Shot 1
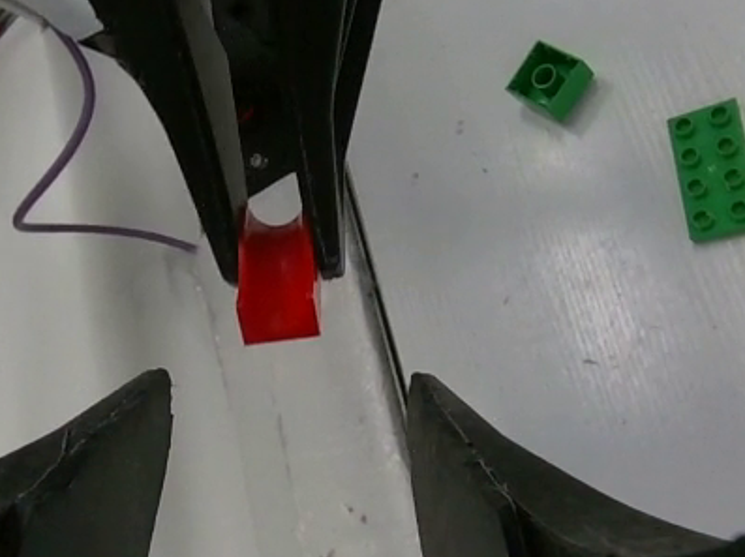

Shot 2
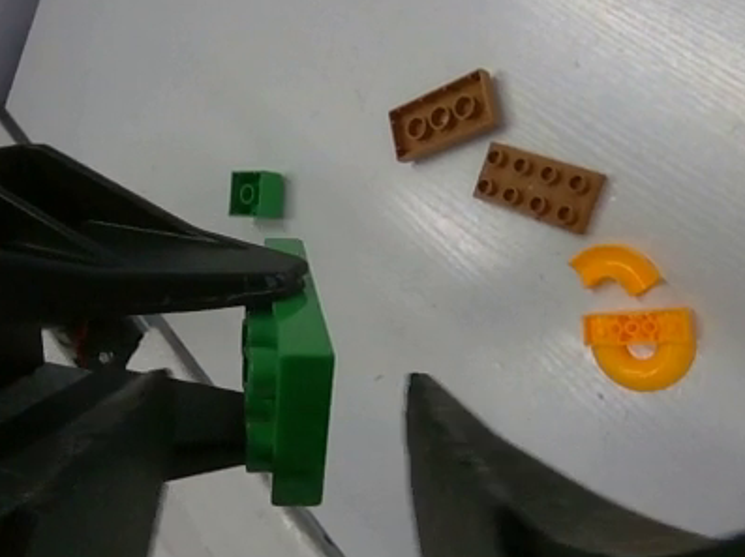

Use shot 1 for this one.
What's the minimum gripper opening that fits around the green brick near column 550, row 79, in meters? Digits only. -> 0.038
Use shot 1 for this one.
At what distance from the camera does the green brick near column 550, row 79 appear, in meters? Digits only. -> 0.397
